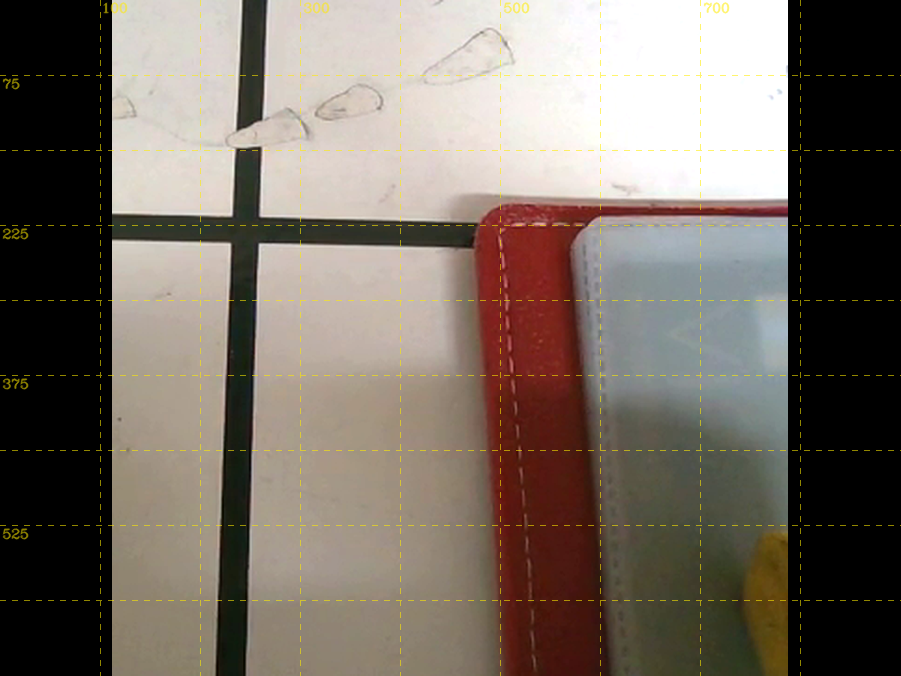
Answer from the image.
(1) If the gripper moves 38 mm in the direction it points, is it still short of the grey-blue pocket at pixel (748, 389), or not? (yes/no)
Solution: no
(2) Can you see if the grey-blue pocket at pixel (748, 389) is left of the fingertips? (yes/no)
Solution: no
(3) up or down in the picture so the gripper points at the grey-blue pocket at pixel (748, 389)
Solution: up
